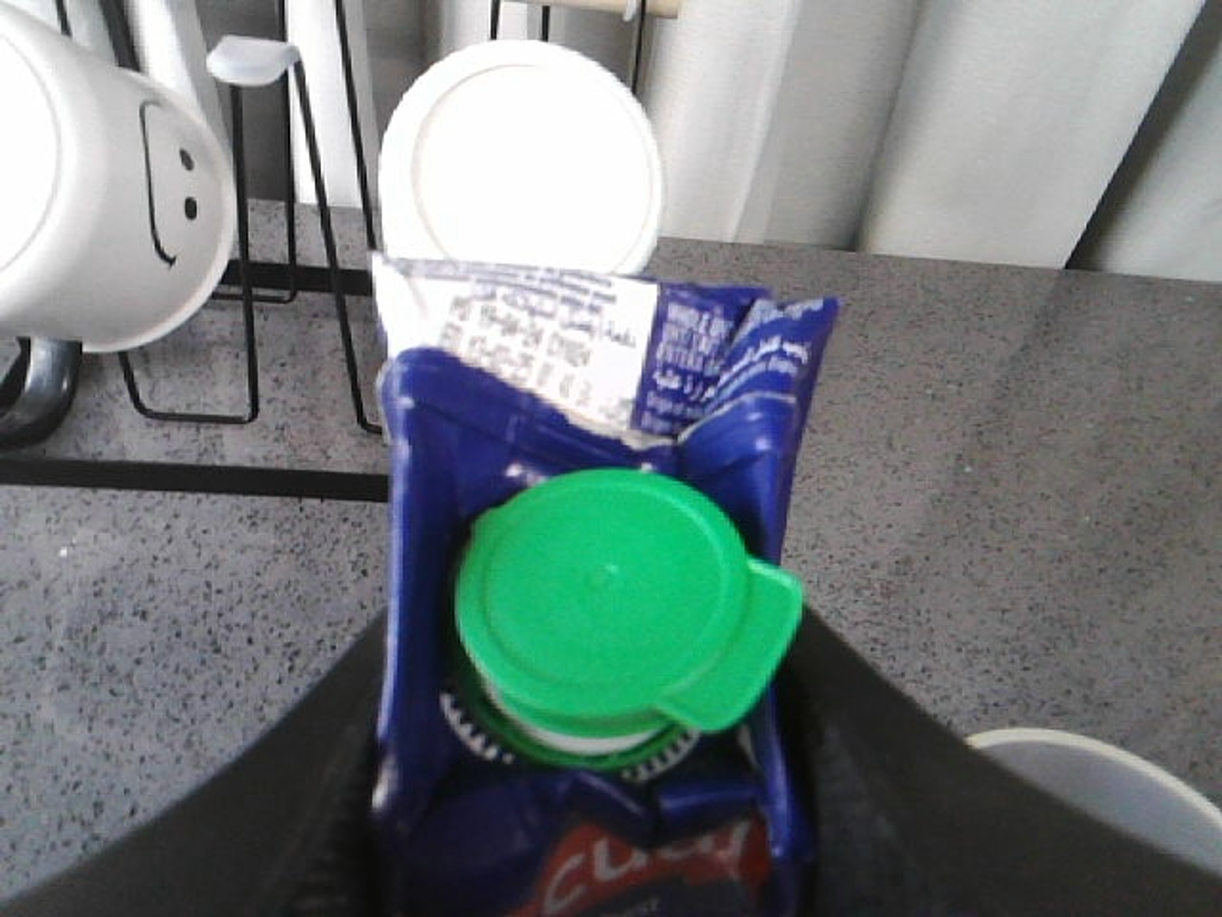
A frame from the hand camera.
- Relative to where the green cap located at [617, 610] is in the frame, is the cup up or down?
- up
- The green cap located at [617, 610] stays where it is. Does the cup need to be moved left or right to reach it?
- right
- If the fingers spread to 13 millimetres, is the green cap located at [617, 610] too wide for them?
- yes
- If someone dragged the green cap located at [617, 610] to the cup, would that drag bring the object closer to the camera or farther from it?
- farther
